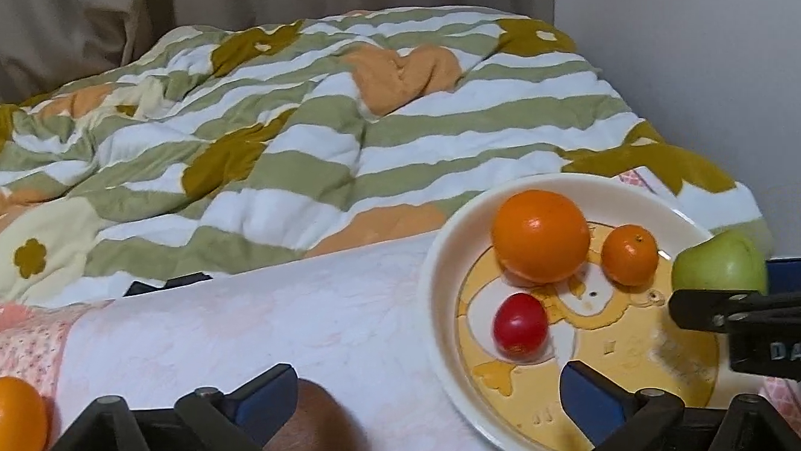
Verify: width of the reddish apple near 522,319 > 57 mm? Answer yes or no.
Answer:
No.
For my depth test, please say which of the reddish apple near 522,319 and the green apple near 726,261 is the farther object.
Answer:
The reddish apple.
Let me know the depth of the brown kiwi-like fruit near 321,444. I need it in millimeters.
Answer:
179 mm.
